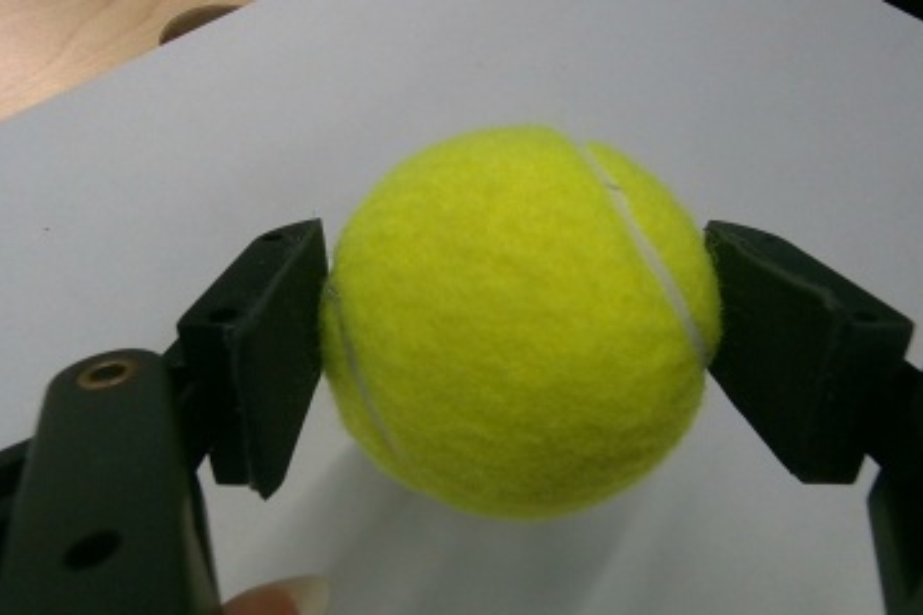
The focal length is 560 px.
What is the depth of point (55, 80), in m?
0.23
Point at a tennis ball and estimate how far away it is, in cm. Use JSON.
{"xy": [519, 298], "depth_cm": 7.7}
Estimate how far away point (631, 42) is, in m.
0.24
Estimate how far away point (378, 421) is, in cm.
8.9
